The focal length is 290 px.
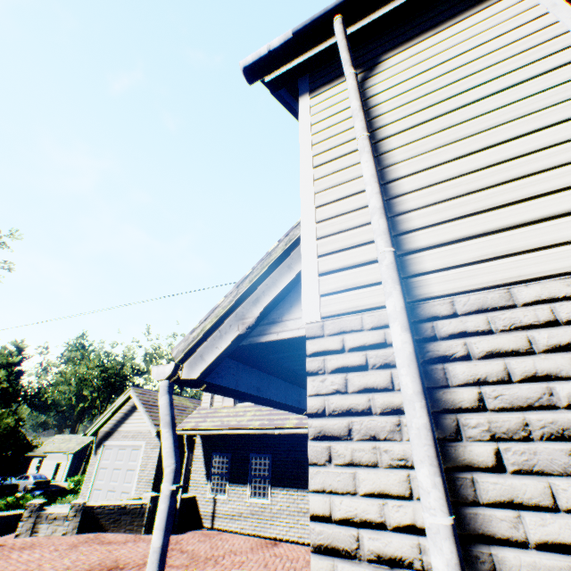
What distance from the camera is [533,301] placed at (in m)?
1.41

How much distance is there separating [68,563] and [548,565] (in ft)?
34.4

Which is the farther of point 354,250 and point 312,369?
point 354,250

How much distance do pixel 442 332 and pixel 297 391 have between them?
8.90ft

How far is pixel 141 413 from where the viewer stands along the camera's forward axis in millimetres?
15797

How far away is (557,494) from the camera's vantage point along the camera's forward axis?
1.09 metres

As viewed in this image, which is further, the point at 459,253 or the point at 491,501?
the point at 459,253

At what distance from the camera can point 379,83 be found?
2770mm

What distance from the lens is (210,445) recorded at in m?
13.0

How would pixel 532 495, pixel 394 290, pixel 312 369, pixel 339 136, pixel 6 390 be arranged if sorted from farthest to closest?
pixel 6 390
pixel 339 136
pixel 312 369
pixel 394 290
pixel 532 495

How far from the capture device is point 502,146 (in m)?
1.86

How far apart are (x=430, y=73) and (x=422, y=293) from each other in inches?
83.4

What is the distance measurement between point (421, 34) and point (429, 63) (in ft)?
1.81

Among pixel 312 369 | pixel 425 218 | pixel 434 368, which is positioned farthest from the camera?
pixel 425 218

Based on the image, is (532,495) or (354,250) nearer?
(532,495)

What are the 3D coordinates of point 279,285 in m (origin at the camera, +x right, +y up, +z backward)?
(-0.05, 0.00, -2.32)

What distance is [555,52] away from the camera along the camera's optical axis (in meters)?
2.00

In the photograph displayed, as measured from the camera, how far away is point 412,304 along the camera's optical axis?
1.67 m

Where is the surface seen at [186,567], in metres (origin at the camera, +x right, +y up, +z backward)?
(-2.54, -7.27, -7.35)

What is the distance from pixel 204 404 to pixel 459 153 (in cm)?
1486

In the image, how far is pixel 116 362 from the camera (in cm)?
3441

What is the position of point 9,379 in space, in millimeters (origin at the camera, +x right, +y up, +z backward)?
(-58061, -19792, -60031)

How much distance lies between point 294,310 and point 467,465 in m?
1.39
